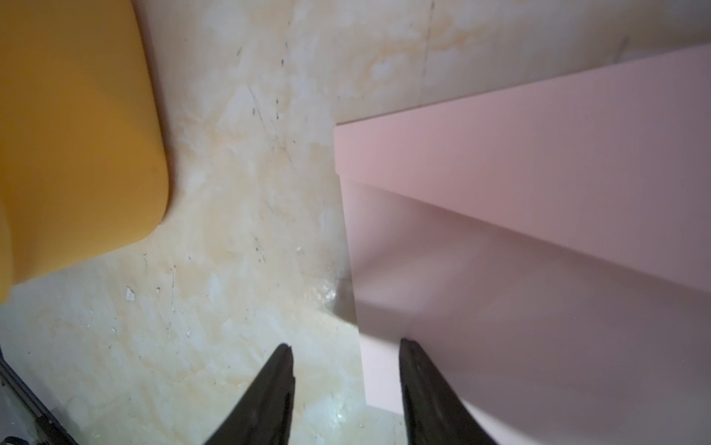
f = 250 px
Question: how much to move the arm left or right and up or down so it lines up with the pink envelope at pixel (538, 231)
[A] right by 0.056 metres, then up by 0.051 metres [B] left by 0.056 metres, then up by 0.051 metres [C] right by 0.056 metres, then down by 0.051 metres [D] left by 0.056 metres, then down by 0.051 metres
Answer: A

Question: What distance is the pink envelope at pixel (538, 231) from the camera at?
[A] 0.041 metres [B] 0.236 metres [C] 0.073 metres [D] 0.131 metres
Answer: C

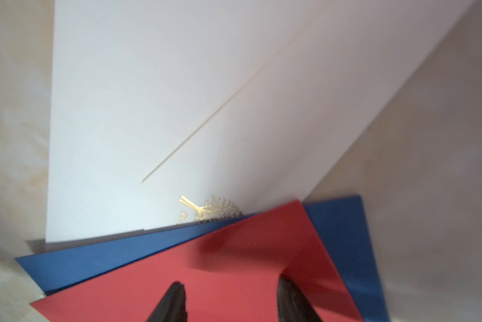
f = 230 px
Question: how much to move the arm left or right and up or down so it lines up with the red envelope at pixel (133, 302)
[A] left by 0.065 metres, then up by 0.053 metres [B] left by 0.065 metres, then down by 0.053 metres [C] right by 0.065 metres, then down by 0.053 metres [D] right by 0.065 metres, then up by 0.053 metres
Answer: B

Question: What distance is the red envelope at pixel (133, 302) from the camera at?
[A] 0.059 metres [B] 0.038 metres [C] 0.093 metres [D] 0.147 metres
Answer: D

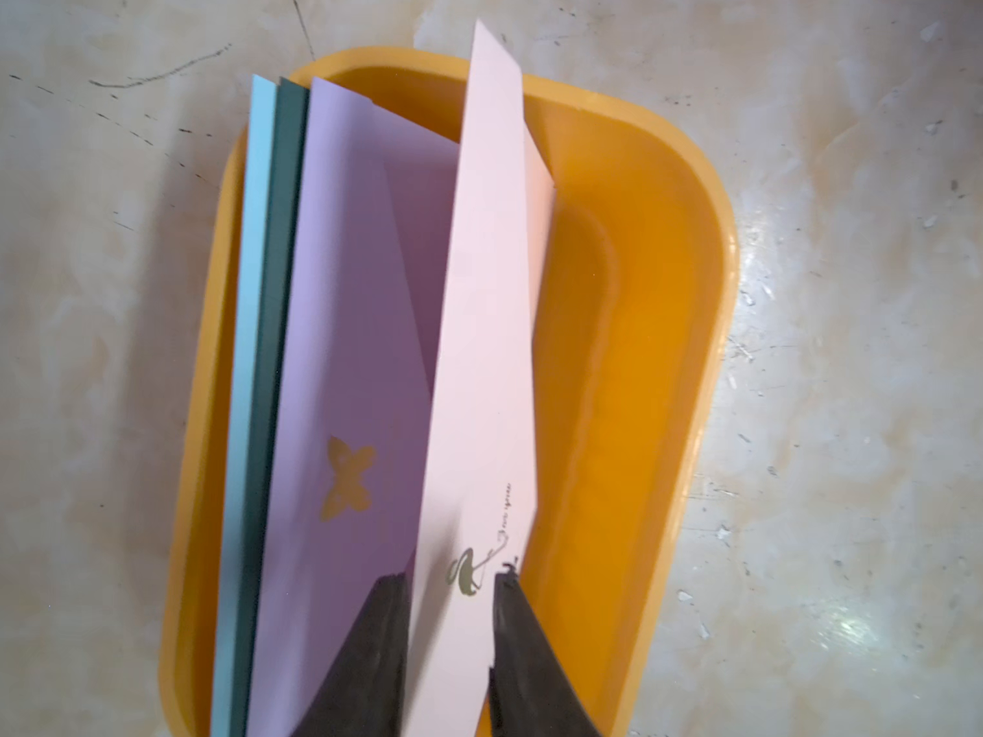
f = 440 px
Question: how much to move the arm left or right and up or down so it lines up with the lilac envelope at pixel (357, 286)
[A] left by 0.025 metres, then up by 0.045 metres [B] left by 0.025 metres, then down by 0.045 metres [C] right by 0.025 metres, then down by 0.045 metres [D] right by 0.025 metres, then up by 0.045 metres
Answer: A

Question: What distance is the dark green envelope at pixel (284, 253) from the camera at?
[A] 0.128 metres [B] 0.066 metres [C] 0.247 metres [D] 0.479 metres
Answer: A

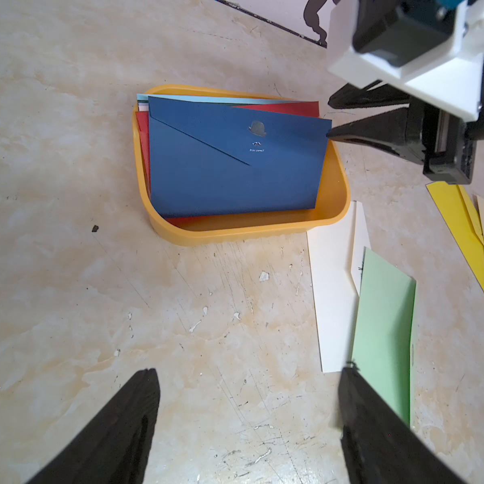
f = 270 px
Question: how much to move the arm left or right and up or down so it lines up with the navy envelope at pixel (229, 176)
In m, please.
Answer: Left by 0.014 metres, then up by 0.006 metres

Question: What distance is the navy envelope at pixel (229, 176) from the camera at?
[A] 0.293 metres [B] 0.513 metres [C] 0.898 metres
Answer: A

